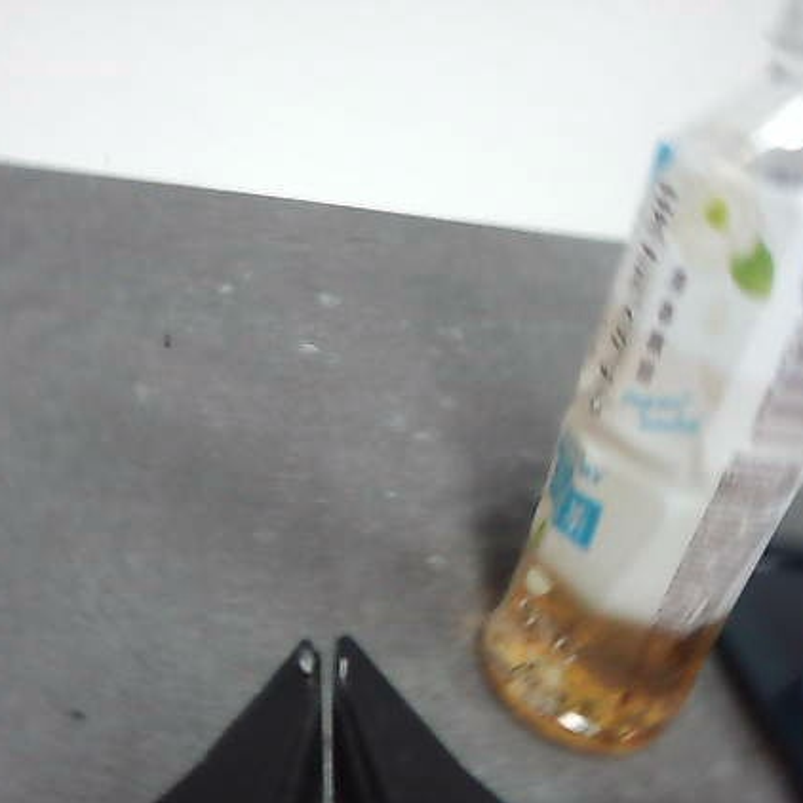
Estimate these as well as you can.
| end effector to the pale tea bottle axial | 4 in |
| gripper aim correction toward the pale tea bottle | 3 in to the right, then 0 in up |
